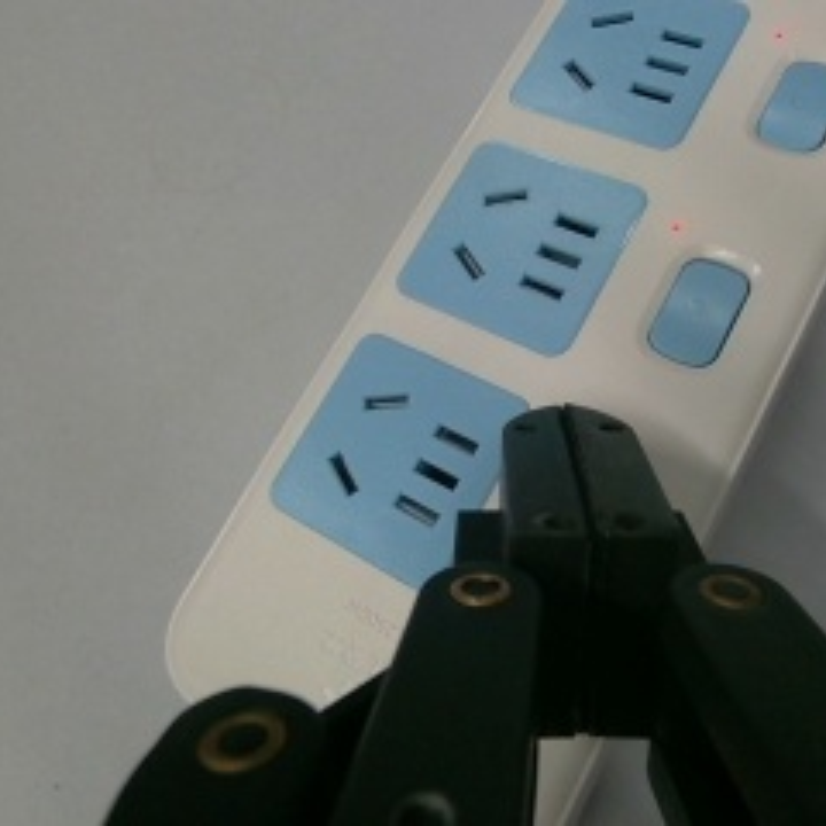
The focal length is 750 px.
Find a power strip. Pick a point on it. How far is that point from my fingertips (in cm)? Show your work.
Where the fingertips would meet: pixel (543, 456), depth: about 11.2 cm
Power strip: pixel (604, 273), depth: about 12.2 cm
Ahead = object depth - fingertip depth = 12.2 - 11.2 = 1.0 cm
Right of the fingertips: about 1.1 cm
Down from the fingertips: about -2.9 cm
Distance = sqrt(ahead^2 + right^2 + down^2) = sqrt(1.0^2 + 1.1^2 + (-2.9)^2) = 3.3 cm
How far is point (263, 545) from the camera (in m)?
0.122
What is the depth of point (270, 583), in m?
0.119
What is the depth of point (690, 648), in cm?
6.4
